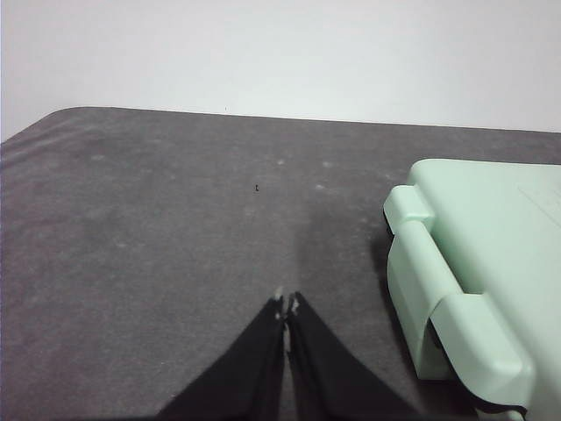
dark grey table pixel	x=159, y=220
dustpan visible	no
point x=10, y=148 or point x=466, y=245 in front	point x=466, y=245
